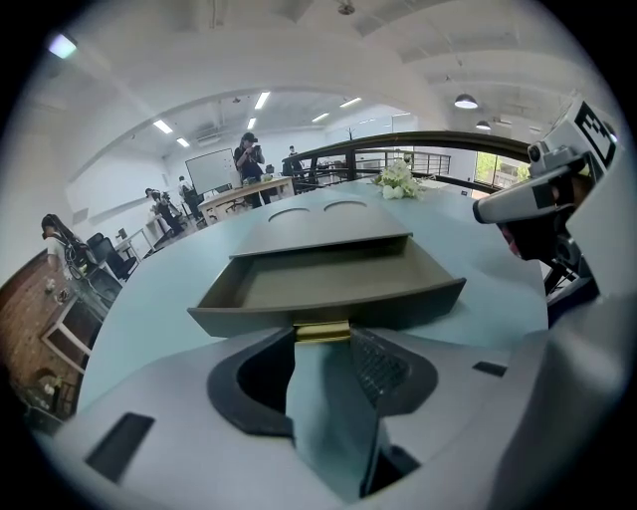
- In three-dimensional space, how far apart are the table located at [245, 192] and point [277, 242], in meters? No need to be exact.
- 1.83m
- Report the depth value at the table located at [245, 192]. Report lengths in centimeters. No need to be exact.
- 164cm
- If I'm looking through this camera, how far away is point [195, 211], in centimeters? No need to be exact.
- 330cm
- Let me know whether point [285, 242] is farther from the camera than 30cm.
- no
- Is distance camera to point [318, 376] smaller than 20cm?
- yes
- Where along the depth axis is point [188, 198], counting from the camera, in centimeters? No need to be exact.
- 284cm
